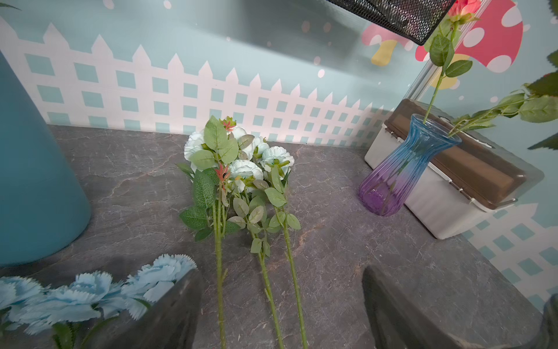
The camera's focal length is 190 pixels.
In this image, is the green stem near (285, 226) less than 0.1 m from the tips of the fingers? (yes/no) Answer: No.
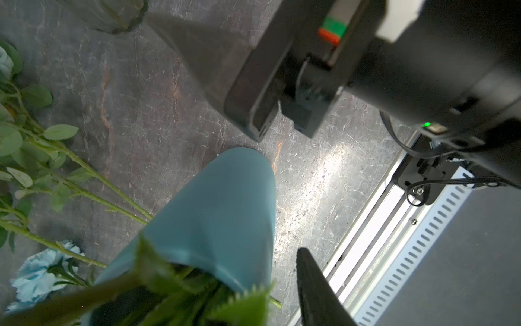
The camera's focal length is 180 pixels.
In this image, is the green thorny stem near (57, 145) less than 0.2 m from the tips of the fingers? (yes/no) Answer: No.
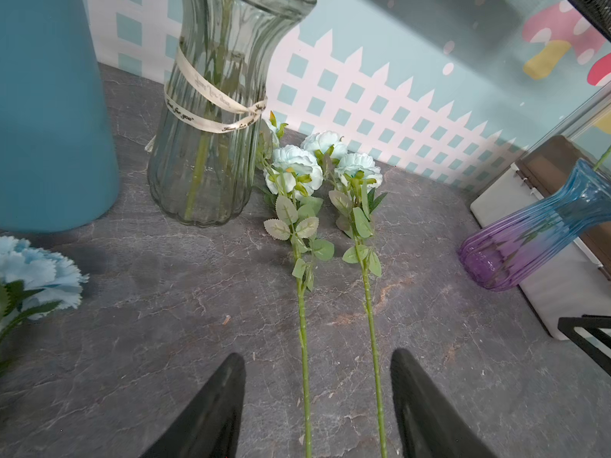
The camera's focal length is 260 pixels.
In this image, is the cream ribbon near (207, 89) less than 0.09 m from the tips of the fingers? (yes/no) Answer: No.
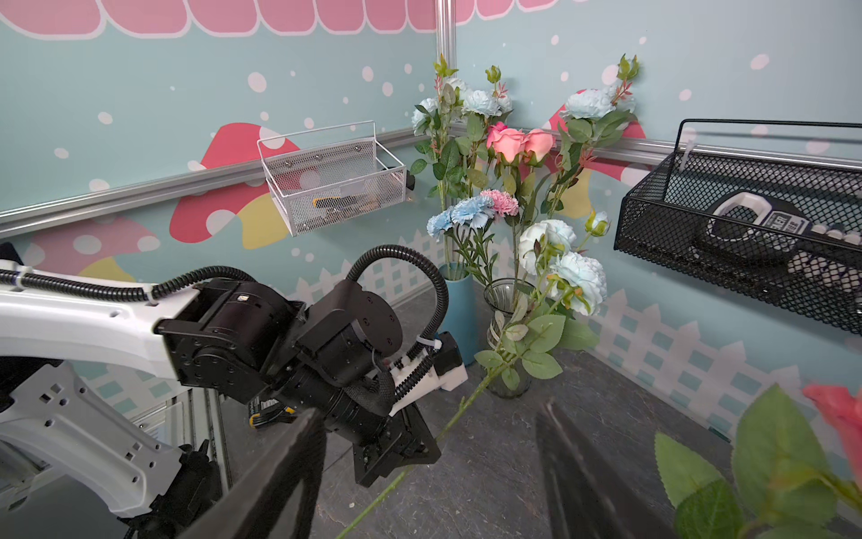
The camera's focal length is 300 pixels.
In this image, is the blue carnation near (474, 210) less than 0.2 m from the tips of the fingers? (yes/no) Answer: No.
